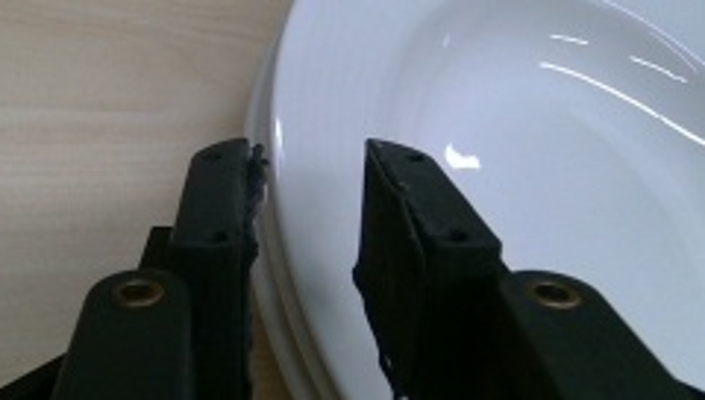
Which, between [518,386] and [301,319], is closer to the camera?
[518,386]

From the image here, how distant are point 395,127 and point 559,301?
0.10 metres

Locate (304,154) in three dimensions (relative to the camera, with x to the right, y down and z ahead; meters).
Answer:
(-0.010, -0.009, 0.130)

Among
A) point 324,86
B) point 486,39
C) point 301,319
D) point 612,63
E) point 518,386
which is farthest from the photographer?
point 612,63

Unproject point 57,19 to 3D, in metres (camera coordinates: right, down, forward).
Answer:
(-0.087, -0.053, 0.175)

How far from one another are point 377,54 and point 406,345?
10.0 centimetres

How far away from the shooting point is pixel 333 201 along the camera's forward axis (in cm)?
12.7

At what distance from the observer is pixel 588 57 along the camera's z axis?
225 millimetres

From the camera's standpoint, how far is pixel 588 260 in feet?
0.69

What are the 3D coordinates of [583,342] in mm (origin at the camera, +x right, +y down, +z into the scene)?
(22, 14, 68)

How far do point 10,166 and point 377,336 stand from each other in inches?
4.36

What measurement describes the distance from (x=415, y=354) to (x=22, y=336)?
0.332 ft

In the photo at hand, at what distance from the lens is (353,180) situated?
136 mm

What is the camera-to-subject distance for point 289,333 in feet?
0.35

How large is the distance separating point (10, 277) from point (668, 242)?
19.9 cm

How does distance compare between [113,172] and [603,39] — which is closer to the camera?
[113,172]

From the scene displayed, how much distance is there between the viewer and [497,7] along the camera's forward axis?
20.2 cm

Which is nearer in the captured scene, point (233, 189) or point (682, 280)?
point (233, 189)

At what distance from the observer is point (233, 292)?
0.07 meters

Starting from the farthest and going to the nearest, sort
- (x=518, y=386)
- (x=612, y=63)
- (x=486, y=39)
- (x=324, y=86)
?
(x=612, y=63)
(x=486, y=39)
(x=324, y=86)
(x=518, y=386)

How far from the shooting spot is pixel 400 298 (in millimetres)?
85

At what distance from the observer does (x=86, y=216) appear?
15.6cm

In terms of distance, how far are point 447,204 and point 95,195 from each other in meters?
0.11
